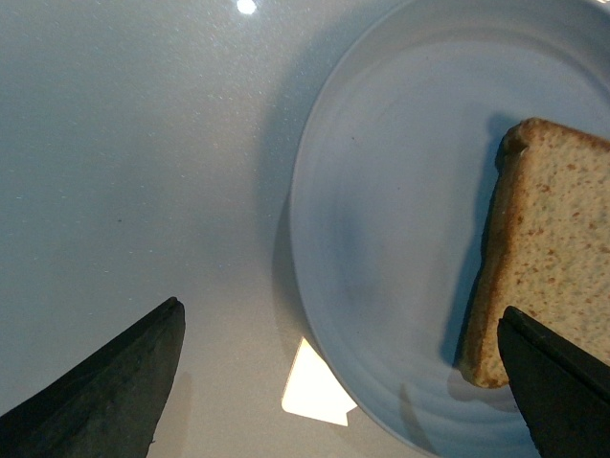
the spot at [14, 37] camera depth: 0.14 m.
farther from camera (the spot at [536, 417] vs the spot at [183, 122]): The spot at [183, 122].
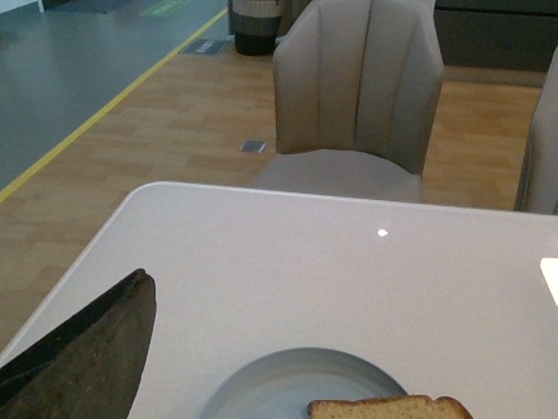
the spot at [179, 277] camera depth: 0.63 m.
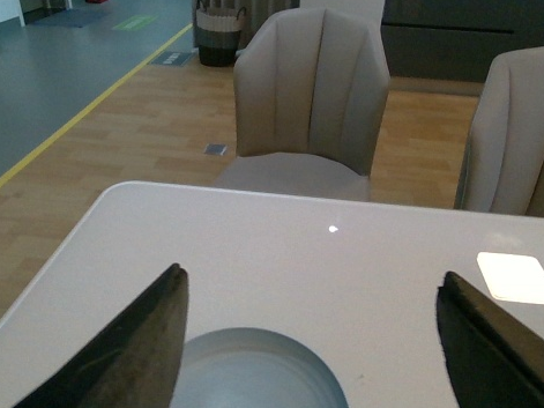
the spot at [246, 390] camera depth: 0.46 m.
